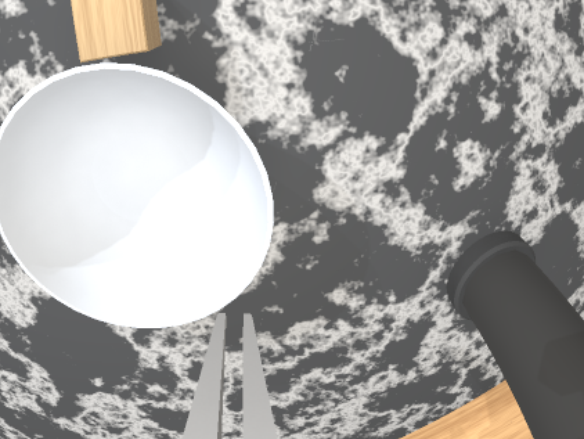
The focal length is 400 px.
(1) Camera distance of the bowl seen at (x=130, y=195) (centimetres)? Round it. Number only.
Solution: 26
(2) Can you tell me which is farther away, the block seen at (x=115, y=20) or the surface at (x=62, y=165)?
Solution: surface at (x=62, y=165)
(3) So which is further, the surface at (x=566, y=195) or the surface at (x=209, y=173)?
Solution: surface at (x=566, y=195)
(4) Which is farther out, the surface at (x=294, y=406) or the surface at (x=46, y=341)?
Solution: surface at (x=294, y=406)
